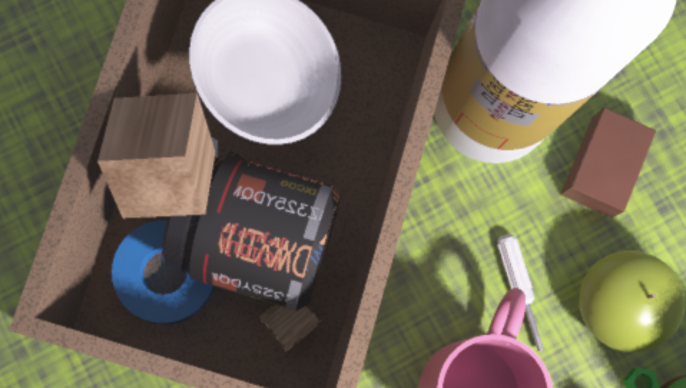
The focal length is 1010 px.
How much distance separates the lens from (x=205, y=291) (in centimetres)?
68.2

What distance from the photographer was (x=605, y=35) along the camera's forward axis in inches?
19.53

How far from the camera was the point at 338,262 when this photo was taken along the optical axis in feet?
2.334

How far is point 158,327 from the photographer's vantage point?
27.31 inches

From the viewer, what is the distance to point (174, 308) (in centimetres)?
67.8

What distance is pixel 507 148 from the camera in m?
0.692

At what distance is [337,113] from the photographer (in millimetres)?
732

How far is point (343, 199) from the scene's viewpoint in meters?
0.720
